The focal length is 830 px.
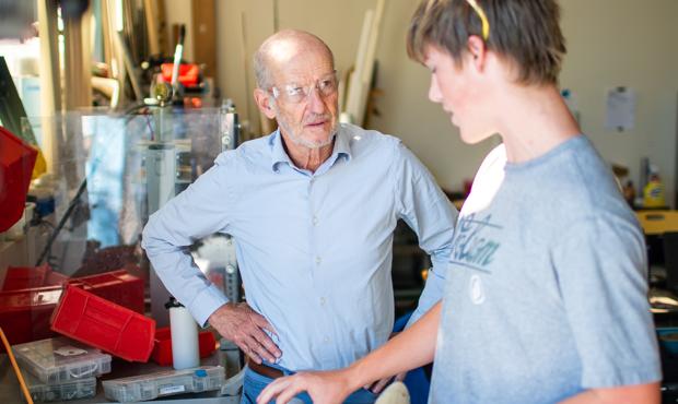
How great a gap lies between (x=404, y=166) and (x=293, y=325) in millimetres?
466

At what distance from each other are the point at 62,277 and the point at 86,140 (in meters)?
0.56

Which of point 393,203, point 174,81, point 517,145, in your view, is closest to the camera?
point 517,145

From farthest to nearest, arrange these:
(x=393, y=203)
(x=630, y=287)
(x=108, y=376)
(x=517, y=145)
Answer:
(x=108, y=376) → (x=393, y=203) → (x=517, y=145) → (x=630, y=287)

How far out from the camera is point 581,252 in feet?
3.29

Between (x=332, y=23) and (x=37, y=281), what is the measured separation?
11.8 feet

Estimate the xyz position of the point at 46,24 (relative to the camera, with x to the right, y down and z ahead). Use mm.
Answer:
(-1115, -677, 3160)

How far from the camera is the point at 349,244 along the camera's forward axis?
1.95 m

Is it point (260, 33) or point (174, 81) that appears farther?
point (260, 33)

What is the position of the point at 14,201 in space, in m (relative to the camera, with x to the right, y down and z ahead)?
(-0.86, 0.00, 2.20)

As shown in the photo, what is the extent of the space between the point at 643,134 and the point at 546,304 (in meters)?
5.56

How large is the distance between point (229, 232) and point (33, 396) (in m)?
0.69

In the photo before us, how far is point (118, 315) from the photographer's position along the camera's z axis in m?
2.38

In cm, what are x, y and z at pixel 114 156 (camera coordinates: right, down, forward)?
(-83, -17, 307)

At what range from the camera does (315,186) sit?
1976 millimetres

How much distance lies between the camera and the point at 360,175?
6.55 feet

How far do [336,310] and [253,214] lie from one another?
31 centimetres

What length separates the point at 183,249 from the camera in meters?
2.20

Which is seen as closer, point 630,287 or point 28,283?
point 630,287

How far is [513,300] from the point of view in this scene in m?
1.12

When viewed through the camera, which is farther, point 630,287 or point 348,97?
point 348,97

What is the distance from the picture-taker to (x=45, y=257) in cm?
290

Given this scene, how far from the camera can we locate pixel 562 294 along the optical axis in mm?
1047
